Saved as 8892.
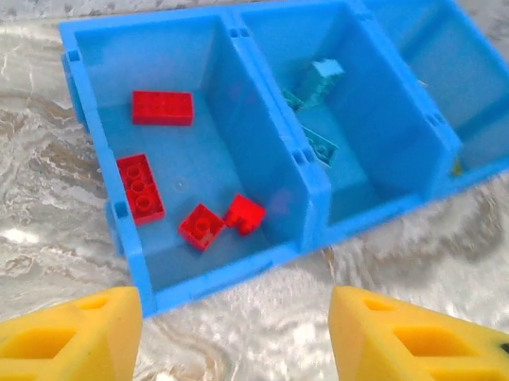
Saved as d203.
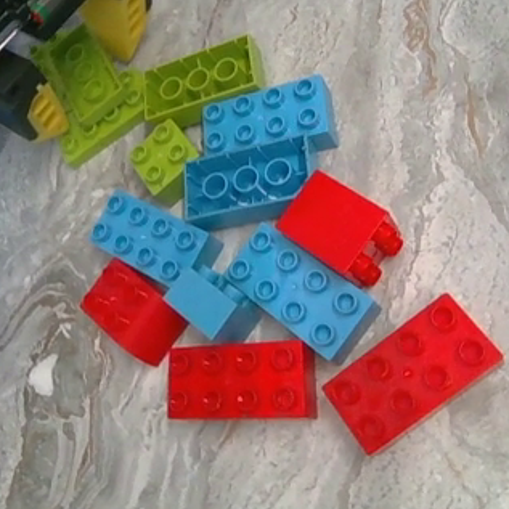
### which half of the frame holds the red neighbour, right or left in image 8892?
left

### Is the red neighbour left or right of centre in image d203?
right

